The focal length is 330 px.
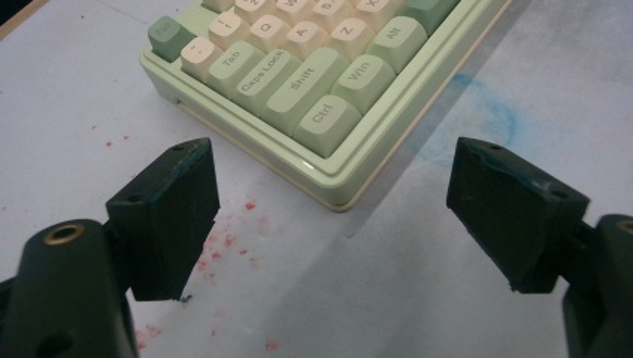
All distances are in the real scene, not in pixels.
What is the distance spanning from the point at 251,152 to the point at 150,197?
0.281 feet

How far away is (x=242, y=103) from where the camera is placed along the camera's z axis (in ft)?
0.459

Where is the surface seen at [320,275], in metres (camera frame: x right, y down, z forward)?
(0.001, 0.037, 0.124)

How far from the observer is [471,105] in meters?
0.140

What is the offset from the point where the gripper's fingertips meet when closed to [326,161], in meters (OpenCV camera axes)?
(-0.001, -0.002, 0.013)

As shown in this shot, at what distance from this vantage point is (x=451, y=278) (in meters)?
0.112

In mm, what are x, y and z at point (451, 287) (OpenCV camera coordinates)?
(46, 37, 110)

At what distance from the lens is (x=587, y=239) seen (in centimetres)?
6.9

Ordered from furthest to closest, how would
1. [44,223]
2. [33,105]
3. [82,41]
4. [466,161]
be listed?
1. [82,41]
2. [33,105]
3. [44,223]
4. [466,161]

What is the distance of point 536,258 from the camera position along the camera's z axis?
7.3 cm

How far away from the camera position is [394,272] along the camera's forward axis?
11.8 cm

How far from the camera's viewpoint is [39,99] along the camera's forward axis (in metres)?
0.236

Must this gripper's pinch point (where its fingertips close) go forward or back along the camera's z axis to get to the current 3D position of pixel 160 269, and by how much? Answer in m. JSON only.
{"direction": "back", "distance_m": 0.034}

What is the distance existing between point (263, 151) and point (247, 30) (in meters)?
0.065

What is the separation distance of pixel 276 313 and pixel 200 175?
0.205 ft

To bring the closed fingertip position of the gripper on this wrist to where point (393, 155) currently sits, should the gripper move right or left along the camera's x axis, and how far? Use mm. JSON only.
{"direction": "right", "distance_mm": 28}

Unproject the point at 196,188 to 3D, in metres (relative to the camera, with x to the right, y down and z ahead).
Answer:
(-0.033, 0.002, 0.089)

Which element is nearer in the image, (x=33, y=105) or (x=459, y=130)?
(x=459, y=130)

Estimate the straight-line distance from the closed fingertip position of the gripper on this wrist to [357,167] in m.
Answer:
0.016

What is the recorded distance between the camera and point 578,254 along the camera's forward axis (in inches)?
2.69

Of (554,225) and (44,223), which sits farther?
(44,223)

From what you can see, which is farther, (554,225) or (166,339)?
(166,339)

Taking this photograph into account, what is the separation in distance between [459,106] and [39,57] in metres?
0.324

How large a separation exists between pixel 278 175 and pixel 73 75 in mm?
200

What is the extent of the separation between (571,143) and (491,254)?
0.225 feet

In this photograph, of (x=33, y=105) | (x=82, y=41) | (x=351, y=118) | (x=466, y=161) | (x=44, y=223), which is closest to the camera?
(x=466, y=161)

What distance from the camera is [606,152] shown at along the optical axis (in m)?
0.116
